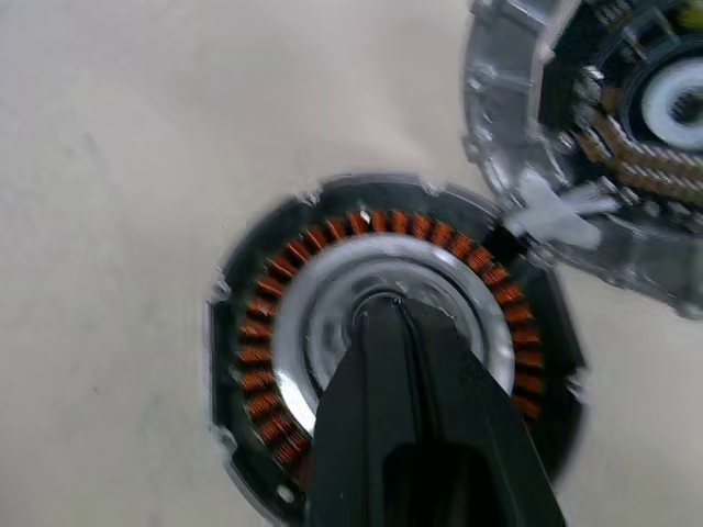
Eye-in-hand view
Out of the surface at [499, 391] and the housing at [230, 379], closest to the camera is the surface at [499, 391].
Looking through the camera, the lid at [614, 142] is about 9.3 cm away.
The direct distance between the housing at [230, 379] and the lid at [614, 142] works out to 9.9 cm.
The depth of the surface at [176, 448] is 11.3 cm.
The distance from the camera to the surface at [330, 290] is 11.0 cm.
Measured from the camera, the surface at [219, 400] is 9.5 cm away.
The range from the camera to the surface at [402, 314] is 8.4 cm.
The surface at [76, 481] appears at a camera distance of 10.8 cm.
